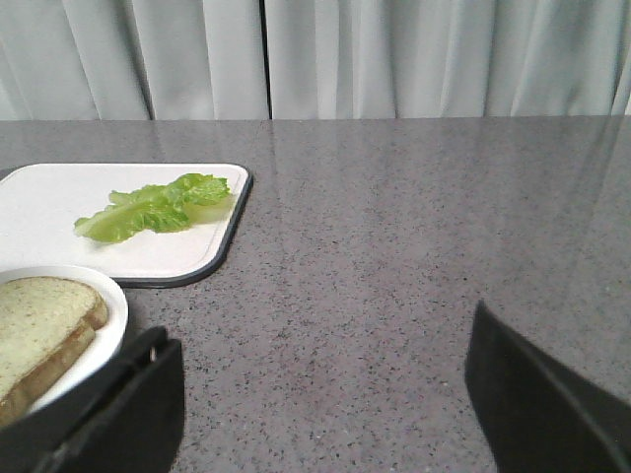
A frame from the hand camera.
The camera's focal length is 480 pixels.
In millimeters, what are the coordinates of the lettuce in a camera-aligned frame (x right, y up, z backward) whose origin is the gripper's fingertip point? (-159, 48, -385)
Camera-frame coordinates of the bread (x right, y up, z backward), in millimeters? (-194, -67, -364)
